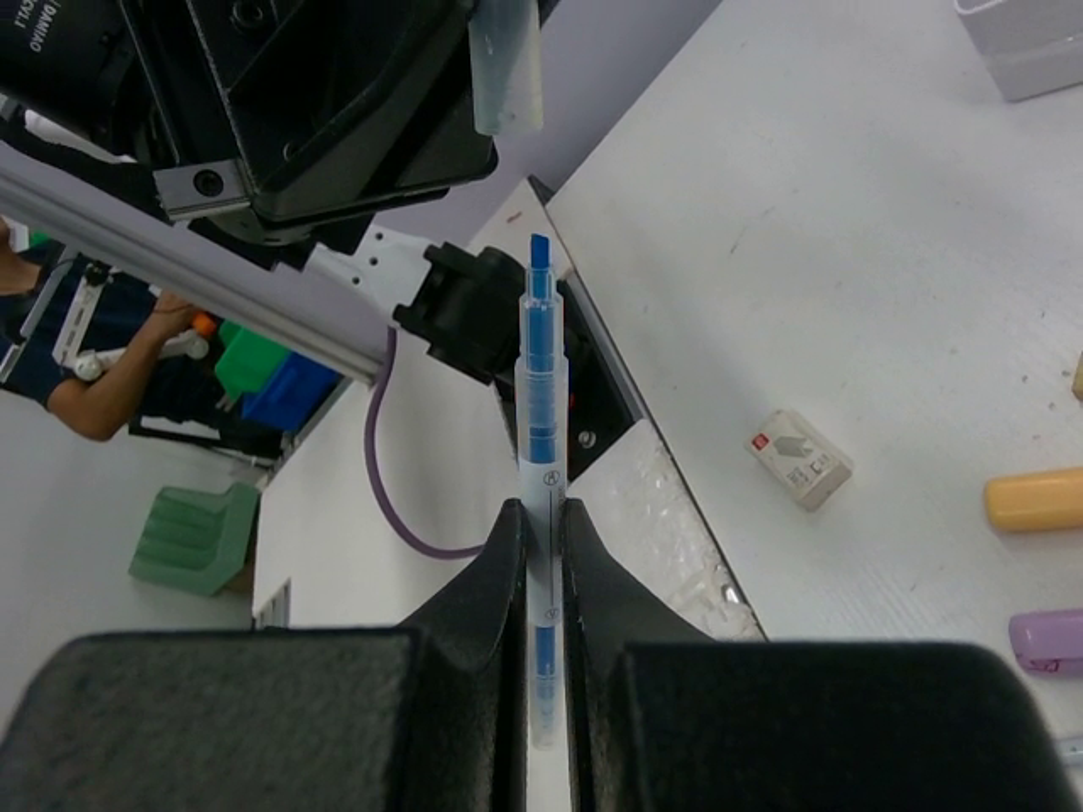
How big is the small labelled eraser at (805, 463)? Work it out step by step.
Physical size: about 5.4 cm
Endpoints: (764, 422), (833, 491)
Apparent size = sqrt((833 - 764)^2 + (491 - 422)^2) = 98 px
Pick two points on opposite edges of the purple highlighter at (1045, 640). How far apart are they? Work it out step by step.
Physical size: about 2.3 cm
Endpoints: (1045, 613), (1045, 674)
Apparent size = 674 - 613 = 61 px
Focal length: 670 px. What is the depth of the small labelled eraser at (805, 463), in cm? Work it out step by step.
Distance = focal length * physical size / apparent size = 670 * 5.4 / 98 = 36.9 cm
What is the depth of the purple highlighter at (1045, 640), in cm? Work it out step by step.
Distance = focal length * physical size / apparent size = 670 * 2.3 / 61 = 25.3 cm
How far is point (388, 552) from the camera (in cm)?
66.2
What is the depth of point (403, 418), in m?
0.75
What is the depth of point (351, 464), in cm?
80.0
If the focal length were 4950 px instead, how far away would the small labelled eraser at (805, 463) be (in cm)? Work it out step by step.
Distance = focal length * physical size / apparent size = 4950 * 5.4 / 98 = 272.8 cm
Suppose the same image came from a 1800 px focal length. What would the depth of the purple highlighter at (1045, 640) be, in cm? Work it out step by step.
Distance = focal length * physical size / apparent size = 1800 * 2.3 / 61 = 67.9 cm
